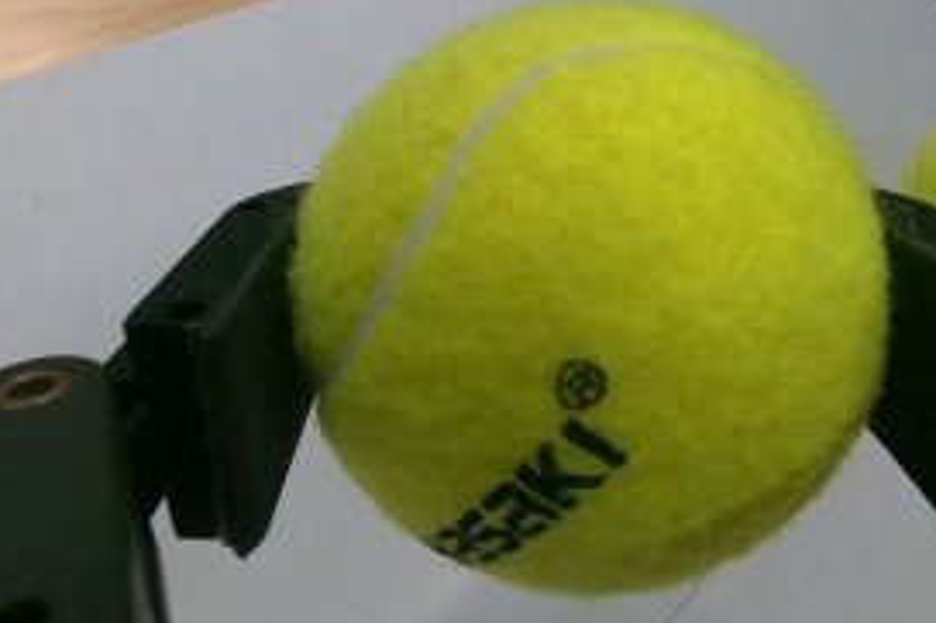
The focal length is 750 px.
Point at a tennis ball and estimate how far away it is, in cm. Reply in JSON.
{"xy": [590, 273], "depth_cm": 6.9}
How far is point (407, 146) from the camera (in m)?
0.076
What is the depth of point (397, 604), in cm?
19.3
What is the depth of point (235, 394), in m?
0.078
